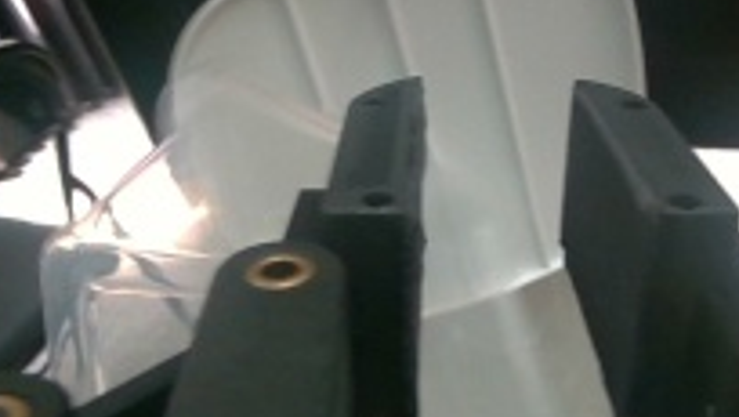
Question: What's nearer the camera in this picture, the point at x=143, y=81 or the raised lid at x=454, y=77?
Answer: The raised lid at x=454, y=77.

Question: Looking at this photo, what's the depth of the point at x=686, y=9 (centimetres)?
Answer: 119.2 centimetres.

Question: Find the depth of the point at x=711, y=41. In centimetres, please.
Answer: 120.7 centimetres.

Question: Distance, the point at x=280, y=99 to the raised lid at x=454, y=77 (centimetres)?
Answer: 6.3 centimetres.

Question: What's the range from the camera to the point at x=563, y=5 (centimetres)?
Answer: 27.1 centimetres.

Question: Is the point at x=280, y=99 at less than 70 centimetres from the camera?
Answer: Yes.

